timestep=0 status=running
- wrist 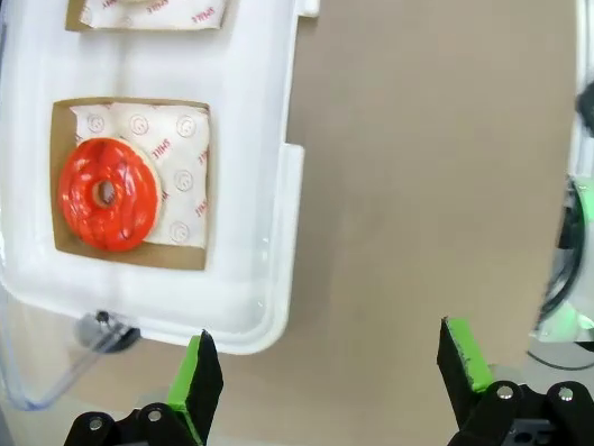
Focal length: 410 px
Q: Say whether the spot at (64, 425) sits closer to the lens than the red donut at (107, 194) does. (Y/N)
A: N.
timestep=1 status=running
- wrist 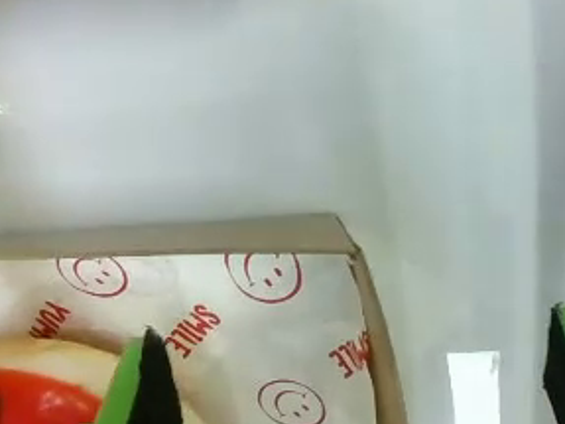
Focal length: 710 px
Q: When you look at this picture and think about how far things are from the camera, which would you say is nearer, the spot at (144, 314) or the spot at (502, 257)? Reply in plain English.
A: the spot at (502, 257)
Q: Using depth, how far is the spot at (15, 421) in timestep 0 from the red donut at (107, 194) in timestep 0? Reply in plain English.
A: It comes to 206.7 centimetres.
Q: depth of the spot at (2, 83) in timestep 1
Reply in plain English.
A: 15.1 centimetres or so.
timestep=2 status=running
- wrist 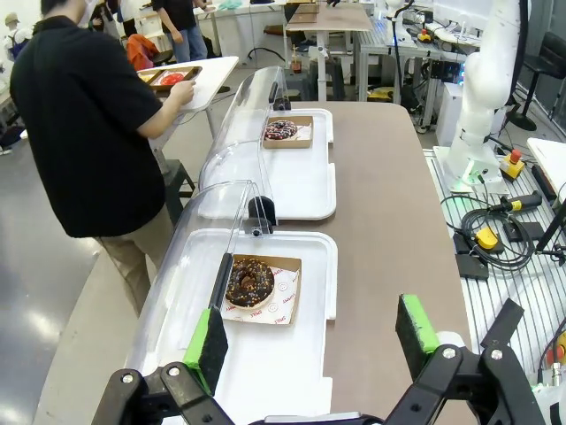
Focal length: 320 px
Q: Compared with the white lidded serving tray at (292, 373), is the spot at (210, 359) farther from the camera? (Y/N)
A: N.
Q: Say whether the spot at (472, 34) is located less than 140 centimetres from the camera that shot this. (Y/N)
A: N.
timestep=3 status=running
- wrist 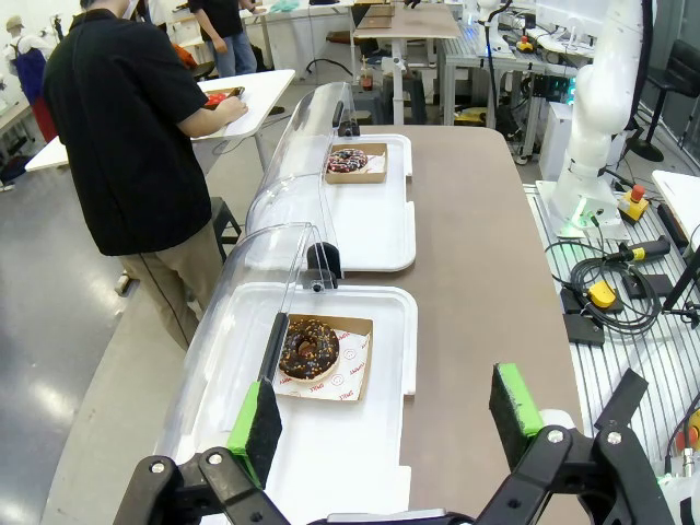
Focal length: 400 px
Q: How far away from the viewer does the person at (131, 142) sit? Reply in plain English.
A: Looks like 75.6 centimetres.
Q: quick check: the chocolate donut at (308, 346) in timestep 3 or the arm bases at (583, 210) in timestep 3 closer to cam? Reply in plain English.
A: The nearer one is the chocolate donut.
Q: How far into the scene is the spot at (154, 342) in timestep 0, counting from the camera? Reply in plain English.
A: The camera is 36.8 centimetres from the spot at (154, 342) in timestep 0.
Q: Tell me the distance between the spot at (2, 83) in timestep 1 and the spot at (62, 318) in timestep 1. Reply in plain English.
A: Roughly 6.2 centimetres in a straight line.
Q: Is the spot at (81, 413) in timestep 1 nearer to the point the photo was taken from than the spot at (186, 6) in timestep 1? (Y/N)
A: N.
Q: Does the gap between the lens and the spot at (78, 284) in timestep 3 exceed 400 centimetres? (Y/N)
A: N.
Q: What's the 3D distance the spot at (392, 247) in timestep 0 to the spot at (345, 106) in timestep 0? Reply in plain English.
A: 12.4 centimetres
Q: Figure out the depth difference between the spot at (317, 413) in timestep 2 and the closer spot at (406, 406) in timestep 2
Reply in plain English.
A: About 32.5 centimetres.
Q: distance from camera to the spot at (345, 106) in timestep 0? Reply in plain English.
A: The depth is 31.3 centimetres.
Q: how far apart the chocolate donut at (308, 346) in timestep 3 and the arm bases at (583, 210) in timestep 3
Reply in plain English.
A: That's roughly 76.3 centimetres.
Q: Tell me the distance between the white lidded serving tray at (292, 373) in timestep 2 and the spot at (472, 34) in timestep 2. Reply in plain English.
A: Looks like 264.7 centimetres.
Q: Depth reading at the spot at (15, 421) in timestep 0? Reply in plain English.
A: Approximately 154.7 centimetres.
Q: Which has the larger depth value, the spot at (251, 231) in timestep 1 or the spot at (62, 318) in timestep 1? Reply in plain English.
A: The spot at (62, 318) in timestep 1 is farther.
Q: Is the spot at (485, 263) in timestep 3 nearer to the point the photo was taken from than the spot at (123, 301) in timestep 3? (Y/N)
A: Y.
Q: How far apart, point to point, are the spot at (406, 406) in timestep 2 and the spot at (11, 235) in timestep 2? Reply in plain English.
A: Around 308.5 centimetres, point to point.
